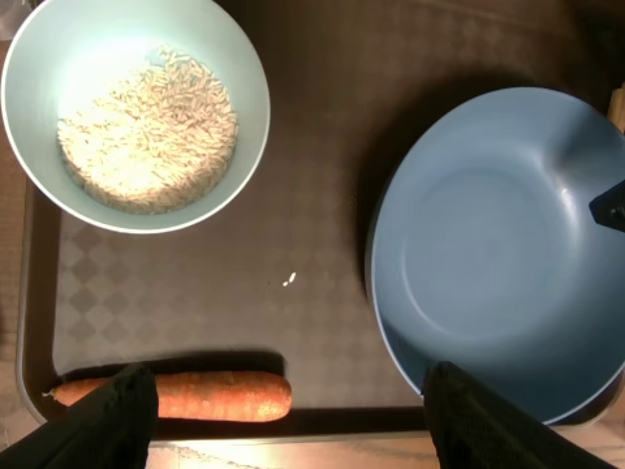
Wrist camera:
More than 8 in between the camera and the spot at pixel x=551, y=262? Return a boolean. True
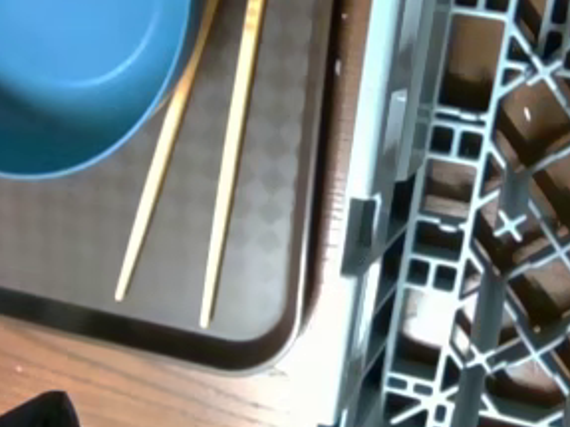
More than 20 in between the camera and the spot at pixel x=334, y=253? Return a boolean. False
